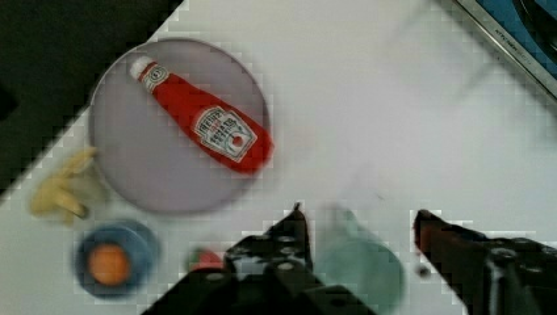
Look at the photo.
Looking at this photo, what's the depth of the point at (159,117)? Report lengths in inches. 20.8
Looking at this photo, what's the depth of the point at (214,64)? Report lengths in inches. 20.8
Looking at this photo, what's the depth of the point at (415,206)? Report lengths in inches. 20.7
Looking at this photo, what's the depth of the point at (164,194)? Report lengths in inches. 20.8
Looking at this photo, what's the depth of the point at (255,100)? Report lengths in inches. 20.8
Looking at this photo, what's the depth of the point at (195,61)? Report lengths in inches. 20.8
